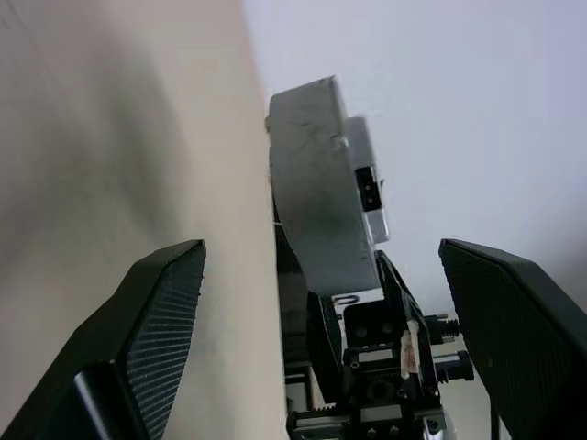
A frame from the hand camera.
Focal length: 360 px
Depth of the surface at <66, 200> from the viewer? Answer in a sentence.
The distance between the lens and the surface at <66, 200> is 130 millimeters.
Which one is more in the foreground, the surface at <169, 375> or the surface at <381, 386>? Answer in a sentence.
Between the surface at <169, 375> and the surface at <381, 386>, the lens is nearest to the surface at <169, 375>.
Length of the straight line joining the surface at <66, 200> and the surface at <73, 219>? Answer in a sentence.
Taking depth into account, the surface at <66, 200> and the surface at <73, 219> are 8 millimeters apart.
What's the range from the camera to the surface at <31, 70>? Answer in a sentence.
The distance between the lens and the surface at <31, 70> is 122 millimeters.
